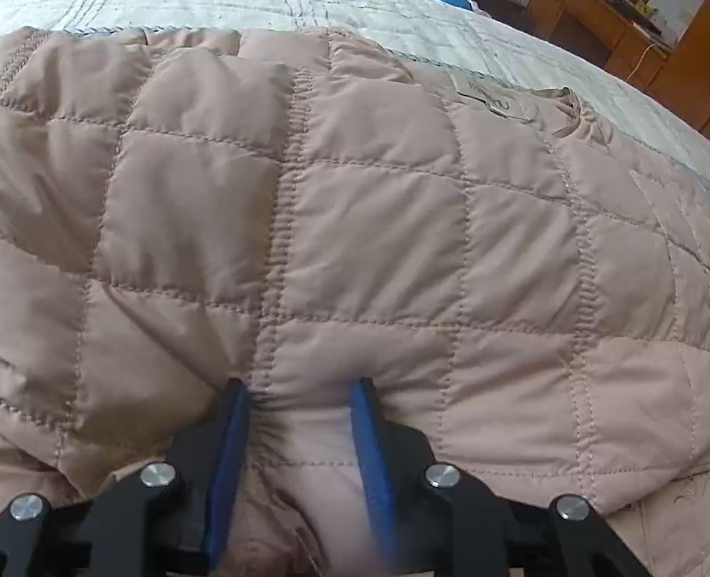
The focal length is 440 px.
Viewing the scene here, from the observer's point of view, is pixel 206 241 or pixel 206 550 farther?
pixel 206 241

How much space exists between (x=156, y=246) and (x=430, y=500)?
0.314 ft

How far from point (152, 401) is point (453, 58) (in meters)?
0.328

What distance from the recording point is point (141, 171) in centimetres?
11.6

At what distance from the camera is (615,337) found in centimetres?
16.2

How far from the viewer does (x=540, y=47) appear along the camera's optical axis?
0.428 meters

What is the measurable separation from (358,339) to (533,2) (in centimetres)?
294.1

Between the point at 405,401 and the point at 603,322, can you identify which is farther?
the point at 603,322

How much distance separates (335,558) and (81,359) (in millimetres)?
87

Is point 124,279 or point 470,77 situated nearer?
point 124,279

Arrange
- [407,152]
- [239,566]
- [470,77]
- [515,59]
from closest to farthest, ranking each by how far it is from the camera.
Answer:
[239,566] < [407,152] < [470,77] < [515,59]

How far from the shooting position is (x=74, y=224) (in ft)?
0.341

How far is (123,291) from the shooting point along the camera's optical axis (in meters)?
0.108

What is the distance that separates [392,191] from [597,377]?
0.107 m

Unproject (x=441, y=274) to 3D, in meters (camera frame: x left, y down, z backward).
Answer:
(-0.027, -0.004, -0.135)

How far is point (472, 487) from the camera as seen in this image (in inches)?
2.97

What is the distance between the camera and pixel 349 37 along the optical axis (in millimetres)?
216

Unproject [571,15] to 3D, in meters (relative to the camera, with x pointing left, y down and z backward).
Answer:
(-1.279, -1.517, -1.899)

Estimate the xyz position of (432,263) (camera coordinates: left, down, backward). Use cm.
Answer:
(-2.4, -0.8, -13.4)

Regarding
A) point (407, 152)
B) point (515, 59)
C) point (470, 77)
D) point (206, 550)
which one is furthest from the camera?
point (515, 59)

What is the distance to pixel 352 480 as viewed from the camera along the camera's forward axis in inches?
4.45

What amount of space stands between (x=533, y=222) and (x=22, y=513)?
0.166 meters

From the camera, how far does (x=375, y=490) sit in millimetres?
82
